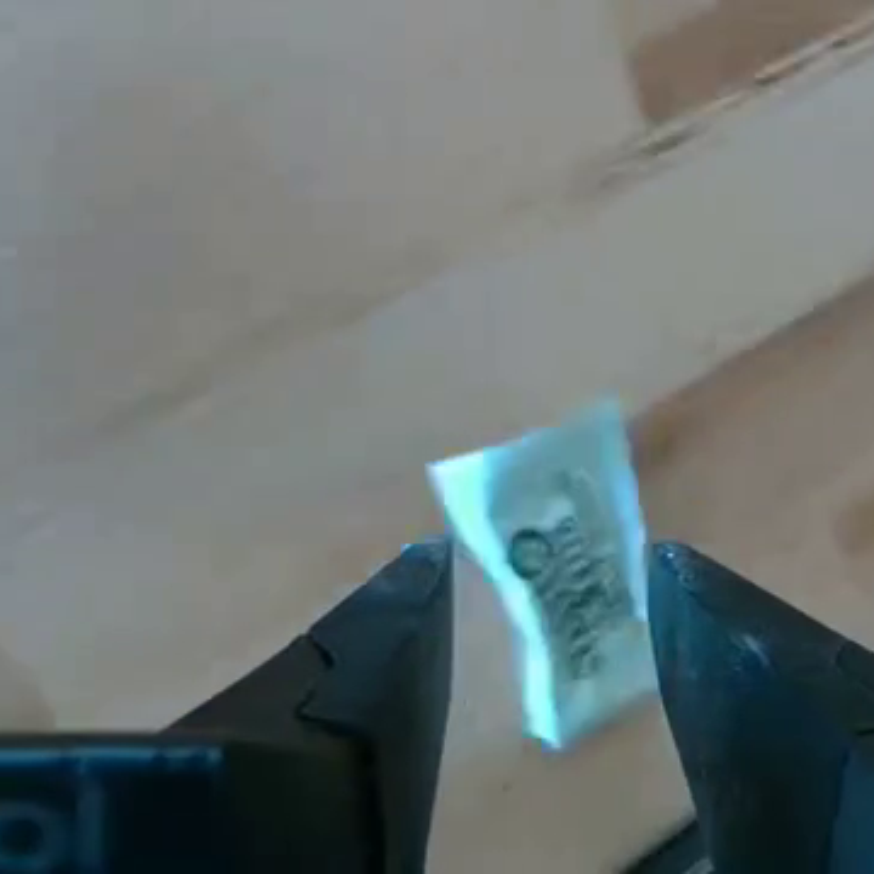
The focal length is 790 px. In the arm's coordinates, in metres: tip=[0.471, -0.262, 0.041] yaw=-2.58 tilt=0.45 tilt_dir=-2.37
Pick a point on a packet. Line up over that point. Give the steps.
Packet: pixel (540, 496)
Where the gripper would land: (481, 521)
Error right in the picture ≈ 0.011 m
Error up in the picture ≈ 0.003 m
Picture right, in the arm's axes = (cos(yaw), sin(yaw)) = (cos(-2.58), sin(-2.58)) = (-0.846, -0.533)
Picture up, in the arm's axes = (-sin(yaw), cos(yaw)) = (0.533, -0.846)
Move = error right × picture right + error up × picture up = 0.011 × (-0.846, -0.533) + 0.003 × (0.533, -0.846) = (-0.008, -0.008) m
Goal = tip + move = (0.471, -0.262) + (-0.008, -0.008) = (0.463, -0.270) m
Distance to move = √((-0.008)² + (-0.008)²) = 0.011 m
Lined up before the move (within 0.02 m)? 0.011 < 0.02, so yes
